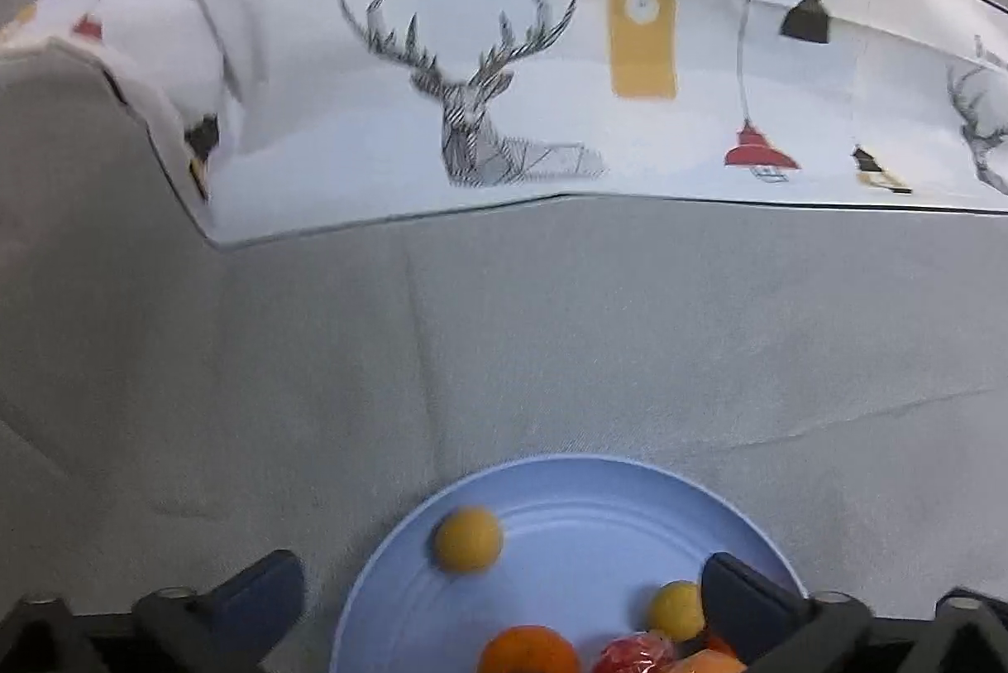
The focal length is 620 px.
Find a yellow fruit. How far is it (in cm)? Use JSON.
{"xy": [466, 545], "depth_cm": 25.7}
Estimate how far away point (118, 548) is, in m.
0.23
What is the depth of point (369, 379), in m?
0.34
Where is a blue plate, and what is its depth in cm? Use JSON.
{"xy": [599, 534], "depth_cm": 28.4}
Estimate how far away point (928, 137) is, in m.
0.53
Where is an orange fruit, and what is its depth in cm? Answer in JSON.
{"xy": [522, 650], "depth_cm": 22.7}
